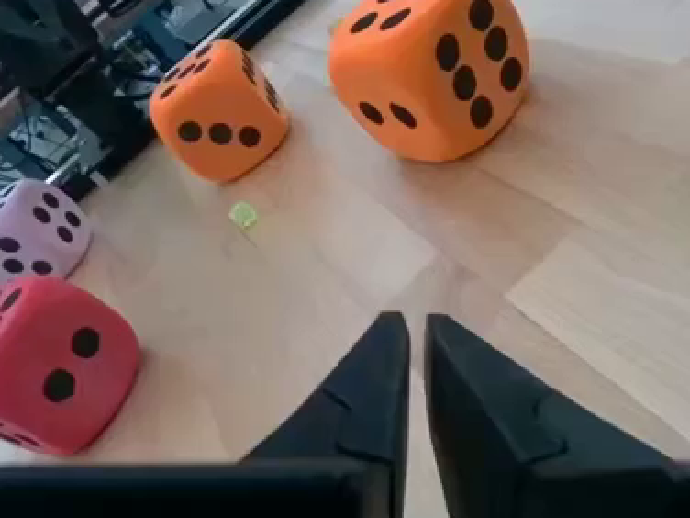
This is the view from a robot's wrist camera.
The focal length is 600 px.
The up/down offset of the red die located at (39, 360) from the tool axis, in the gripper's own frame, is 118 mm down.
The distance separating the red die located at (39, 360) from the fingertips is 284 mm.
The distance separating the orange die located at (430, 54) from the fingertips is 205 mm.
